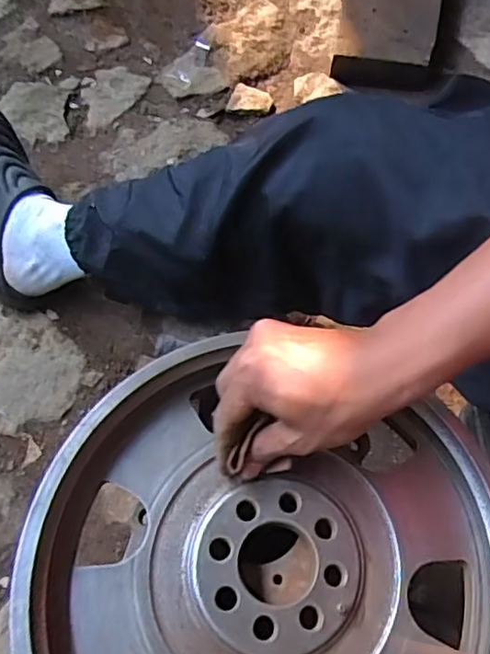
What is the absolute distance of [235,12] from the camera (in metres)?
1.00

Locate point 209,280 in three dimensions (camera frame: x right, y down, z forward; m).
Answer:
(-0.035, -0.049, 0.615)

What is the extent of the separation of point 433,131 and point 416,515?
0.28 m

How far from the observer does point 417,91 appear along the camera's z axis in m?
0.90

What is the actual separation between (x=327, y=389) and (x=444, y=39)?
32.06 inches

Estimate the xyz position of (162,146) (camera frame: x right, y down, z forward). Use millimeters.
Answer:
(-119, -264, 869)

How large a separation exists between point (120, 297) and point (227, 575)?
409 mm

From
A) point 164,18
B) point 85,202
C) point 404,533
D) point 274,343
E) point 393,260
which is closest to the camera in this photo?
point 274,343

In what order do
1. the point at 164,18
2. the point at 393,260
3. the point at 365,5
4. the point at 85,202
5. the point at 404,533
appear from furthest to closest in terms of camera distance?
the point at 164,18 → the point at 365,5 → the point at 85,202 → the point at 393,260 → the point at 404,533

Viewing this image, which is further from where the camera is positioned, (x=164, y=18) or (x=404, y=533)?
(x=164, y=18)

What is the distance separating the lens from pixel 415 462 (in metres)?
0.43

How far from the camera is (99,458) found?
419 millimetres

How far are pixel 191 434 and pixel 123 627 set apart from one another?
0.12 meters

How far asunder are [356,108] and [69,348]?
48.1 centimetres

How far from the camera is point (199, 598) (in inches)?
15.26

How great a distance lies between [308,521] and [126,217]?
1.199 ft

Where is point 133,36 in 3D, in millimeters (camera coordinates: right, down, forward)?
(-184, -487, 992)

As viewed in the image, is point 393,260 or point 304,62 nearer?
point 393,260

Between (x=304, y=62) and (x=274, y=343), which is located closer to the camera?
(x=274, y=343)

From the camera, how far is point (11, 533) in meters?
0.69

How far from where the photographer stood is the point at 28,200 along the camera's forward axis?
0.72 metres

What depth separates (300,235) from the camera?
51.8 centimetres

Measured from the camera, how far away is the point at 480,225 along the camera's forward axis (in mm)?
402
